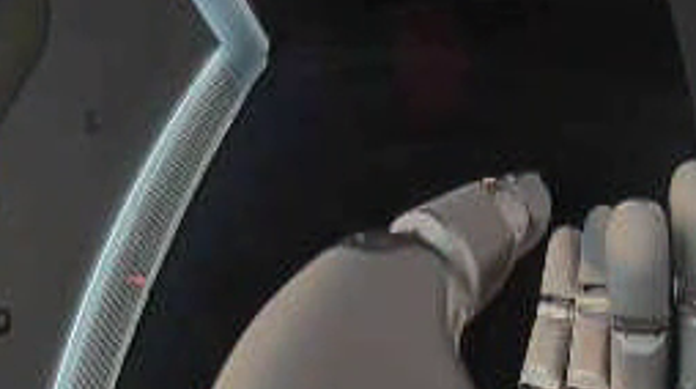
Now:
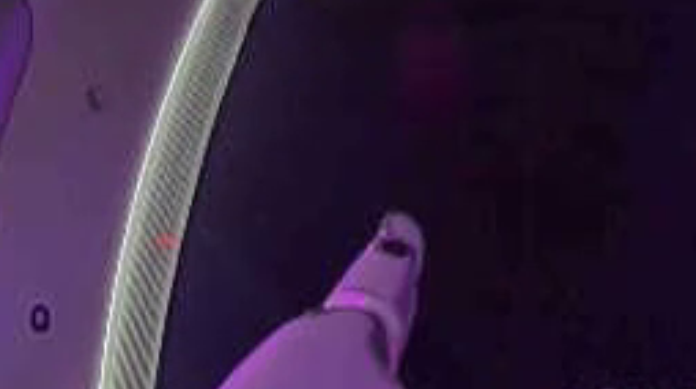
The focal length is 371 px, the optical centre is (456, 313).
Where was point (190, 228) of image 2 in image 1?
[161, 277]
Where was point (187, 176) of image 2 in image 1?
[166, 225]
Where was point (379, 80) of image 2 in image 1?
[365, 178]
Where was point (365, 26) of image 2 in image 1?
[358, 123]
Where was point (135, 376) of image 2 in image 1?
out of view
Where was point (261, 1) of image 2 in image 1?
[263, 75]
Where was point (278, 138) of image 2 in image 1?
[261, 211]
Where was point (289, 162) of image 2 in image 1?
[269, 237]
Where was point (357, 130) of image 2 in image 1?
[339, 220]
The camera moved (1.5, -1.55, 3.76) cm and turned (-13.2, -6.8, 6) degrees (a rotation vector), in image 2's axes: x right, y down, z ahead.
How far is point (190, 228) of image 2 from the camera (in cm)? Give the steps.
Match in image 1: (161, 277)
Lens distortion: too large to triangulate
Estimated depth ~ 114.8 cm
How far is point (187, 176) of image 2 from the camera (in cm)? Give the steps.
Match in image 1: (166, 225)
Lens distortion: too large to triangulate
Estimated depth ~ 112.8 cm
